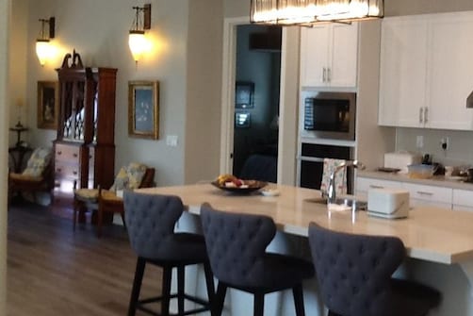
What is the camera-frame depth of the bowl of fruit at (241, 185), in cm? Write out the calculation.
Edges: (213, 180), (260, 190)
True size across the view ≈ 30.8 cm
Apparent size = √((260 − 213)² + (190 − 180)²) = 48 px
Focal length ≈ 700 px
Depth = focal length × true size / apparent size = 700 × 30.8 / 48 = 449.2 cm
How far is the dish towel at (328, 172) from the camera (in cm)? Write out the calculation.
Edges: (337, 159), (337, 194)
True size across the view ≈ 21.3 cm
Apparent size = 194 − 159 = 35 px
Depth = focal length × true size / apparent size = 700 × 21.3 / 35 = 426.0 cm
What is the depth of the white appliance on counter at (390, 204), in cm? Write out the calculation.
Edges: (366, 202), (409, 202)
True size across the view ≈ 22.6 cm
Apparent size = 409 − 366 = 43 px
Depth = focal length × true size / apparent size = 700 × 22.6 / 43 = 367.9 cm
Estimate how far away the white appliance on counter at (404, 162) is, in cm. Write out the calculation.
Edges: (383, 161), (421, 161)
True size across the view ≈ 34.9 cm
Apparent size = 421 − 383 = 38 px
Depth = focal length × true size / apparent size = 700 × 34.9 / 38 = 642.9 cm
